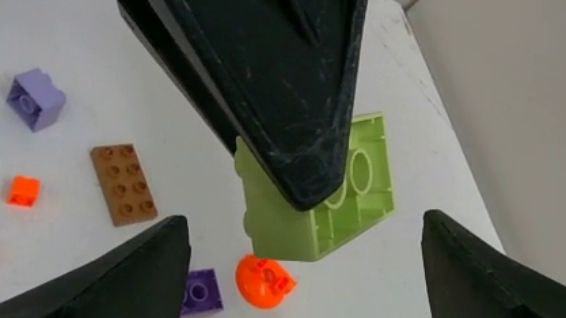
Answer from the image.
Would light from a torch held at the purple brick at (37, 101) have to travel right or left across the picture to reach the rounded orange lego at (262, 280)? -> right
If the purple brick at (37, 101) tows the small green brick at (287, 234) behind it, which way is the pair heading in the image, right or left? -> left
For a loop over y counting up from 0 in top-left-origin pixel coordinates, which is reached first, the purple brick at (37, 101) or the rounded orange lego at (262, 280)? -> the purple brick
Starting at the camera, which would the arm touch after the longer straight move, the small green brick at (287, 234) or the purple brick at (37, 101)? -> the purple brick
